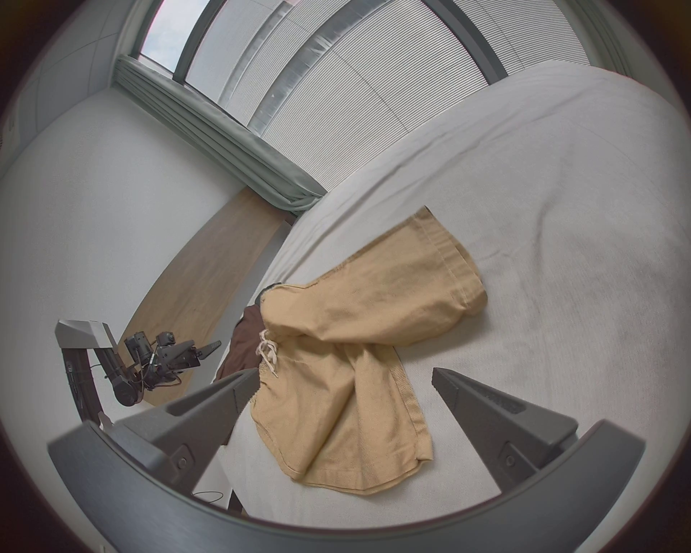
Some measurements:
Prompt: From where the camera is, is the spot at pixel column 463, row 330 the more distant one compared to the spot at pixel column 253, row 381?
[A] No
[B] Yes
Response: B

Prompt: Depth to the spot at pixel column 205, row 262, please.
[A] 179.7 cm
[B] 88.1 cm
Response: B

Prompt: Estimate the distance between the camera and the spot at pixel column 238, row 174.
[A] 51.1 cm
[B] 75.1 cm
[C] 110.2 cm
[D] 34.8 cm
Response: C

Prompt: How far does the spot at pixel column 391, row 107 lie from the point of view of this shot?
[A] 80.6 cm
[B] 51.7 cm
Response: A

